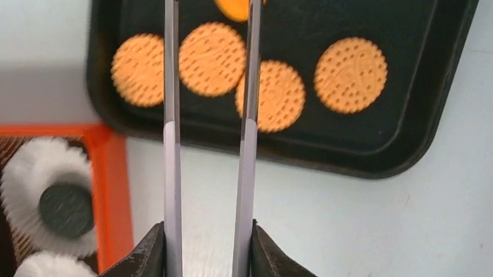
To fit around the orange cookie at <351, 71>, the fingers should spread 2 inches.
The distance between the lens and the short dark scratch at <479, 51> is 10 inches.
Taking depth into account, the black tray at <368, 144> and the orange cookie at <351, 71> are 2 inches apart.
